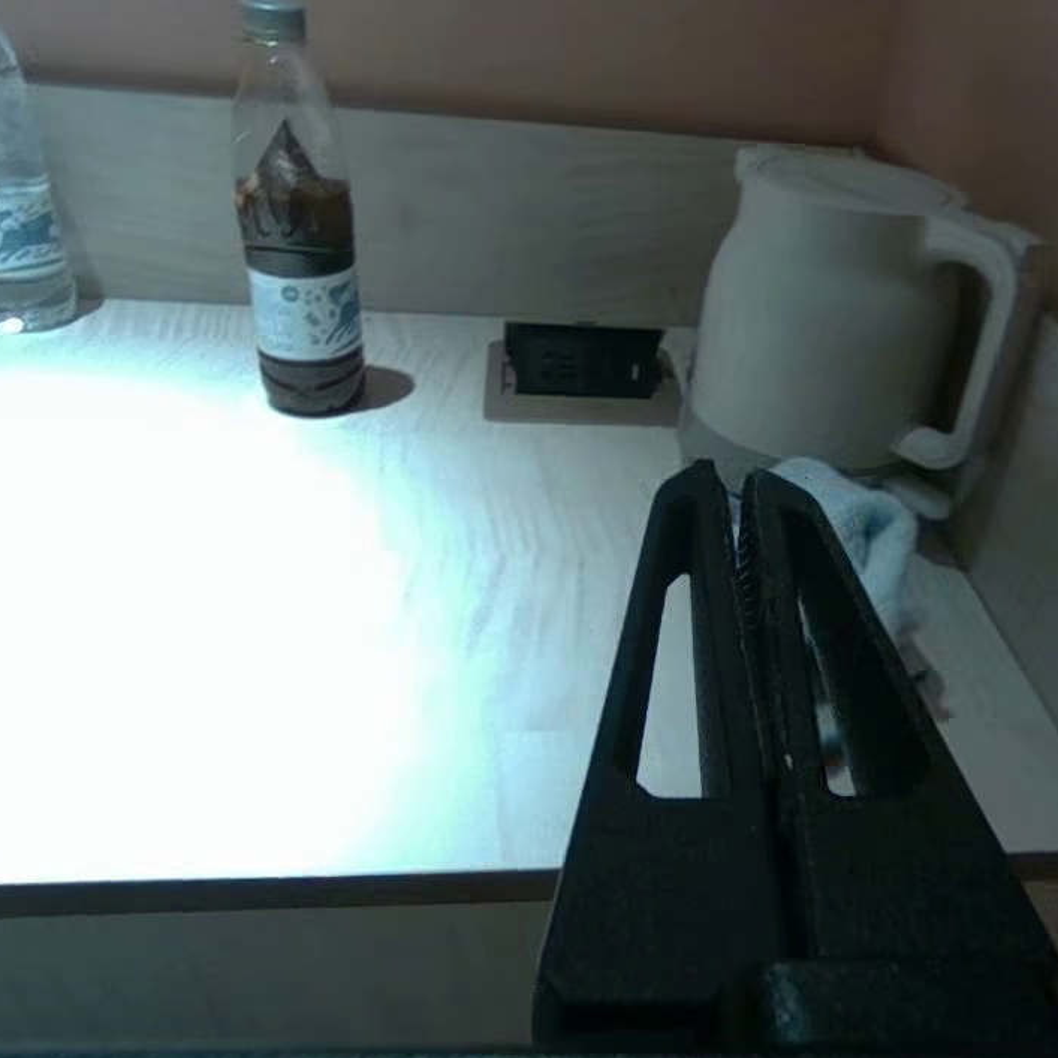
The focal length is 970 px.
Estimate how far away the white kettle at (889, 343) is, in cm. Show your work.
Actual size ≈ 17.3 cm
Edges: (703, 299), (1010, 372)
Size in pixels = √((1010 - 703)² + (372 - 299)²) = 316 px
Depth = focal length × actual size / size in pixels = 970 × 17.3 / 316 = 53.1 cm
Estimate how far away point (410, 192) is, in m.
0.705
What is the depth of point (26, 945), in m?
0.341
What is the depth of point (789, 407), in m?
0.511
